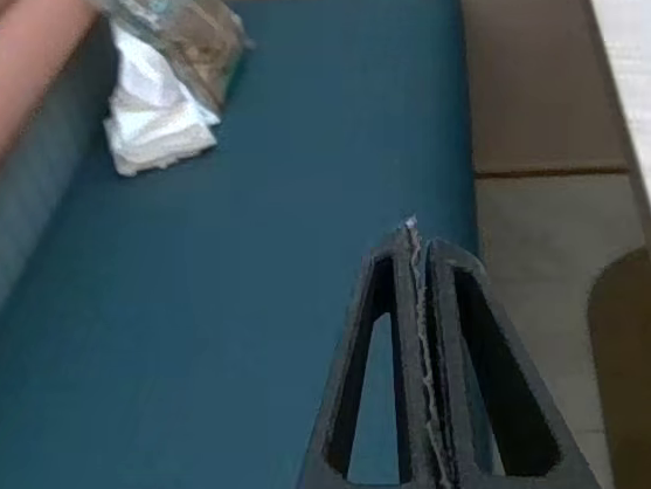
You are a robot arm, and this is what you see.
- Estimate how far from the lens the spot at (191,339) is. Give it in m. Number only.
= 0.798
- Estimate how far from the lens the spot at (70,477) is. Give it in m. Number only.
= 0.691
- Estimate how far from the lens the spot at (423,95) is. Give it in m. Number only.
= 1.099
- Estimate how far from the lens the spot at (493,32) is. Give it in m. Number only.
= 1.547
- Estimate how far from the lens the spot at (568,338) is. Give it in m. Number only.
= 1.442
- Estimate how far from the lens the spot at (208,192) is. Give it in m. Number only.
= 0.993
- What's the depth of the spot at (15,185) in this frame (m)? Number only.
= 0.952
